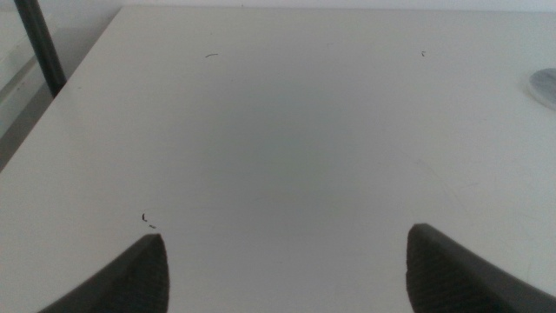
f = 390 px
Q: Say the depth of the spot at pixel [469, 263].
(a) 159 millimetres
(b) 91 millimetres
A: (b)
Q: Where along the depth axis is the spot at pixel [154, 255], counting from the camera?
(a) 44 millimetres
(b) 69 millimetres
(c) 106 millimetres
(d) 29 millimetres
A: (c)
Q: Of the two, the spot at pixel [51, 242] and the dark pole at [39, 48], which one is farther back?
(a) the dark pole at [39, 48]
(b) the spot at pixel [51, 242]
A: (a)
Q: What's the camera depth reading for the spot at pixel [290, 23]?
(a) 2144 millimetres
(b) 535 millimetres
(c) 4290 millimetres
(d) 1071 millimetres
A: (b)
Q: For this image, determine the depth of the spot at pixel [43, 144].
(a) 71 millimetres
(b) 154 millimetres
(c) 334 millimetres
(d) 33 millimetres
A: (c)
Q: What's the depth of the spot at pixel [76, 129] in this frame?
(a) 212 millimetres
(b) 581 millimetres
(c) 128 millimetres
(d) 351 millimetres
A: (d)
